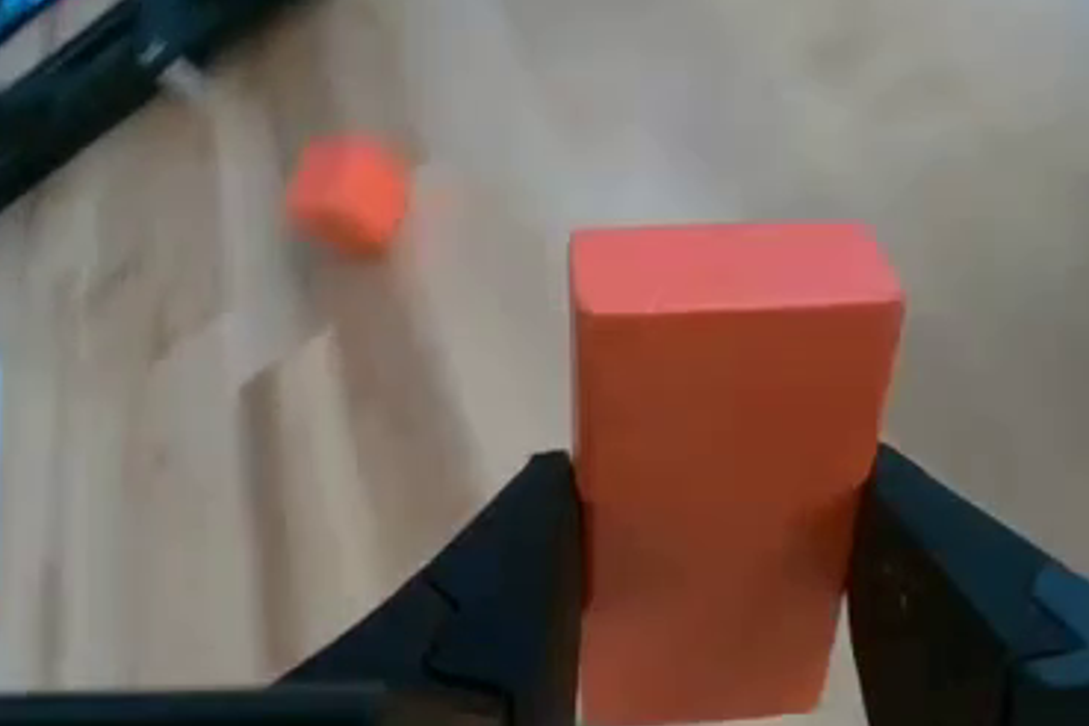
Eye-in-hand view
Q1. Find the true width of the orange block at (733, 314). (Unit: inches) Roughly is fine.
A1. 1 in.

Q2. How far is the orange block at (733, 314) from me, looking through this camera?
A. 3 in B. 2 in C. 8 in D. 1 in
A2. A

